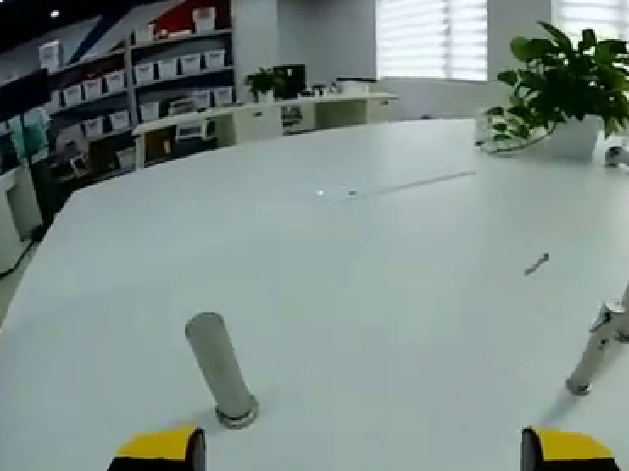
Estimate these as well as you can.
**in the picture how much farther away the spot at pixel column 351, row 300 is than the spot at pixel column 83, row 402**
About 83 millimetres.

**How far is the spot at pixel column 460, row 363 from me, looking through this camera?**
About 199 millimetres.

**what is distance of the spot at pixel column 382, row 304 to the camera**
About 263 millimetres.

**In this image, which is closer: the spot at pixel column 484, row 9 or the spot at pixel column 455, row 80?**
The spot at pixel column 484, row 9.

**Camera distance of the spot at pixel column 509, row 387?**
About 174 millimetres.

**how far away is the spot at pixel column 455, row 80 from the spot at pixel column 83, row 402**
About 3538 millimetres.

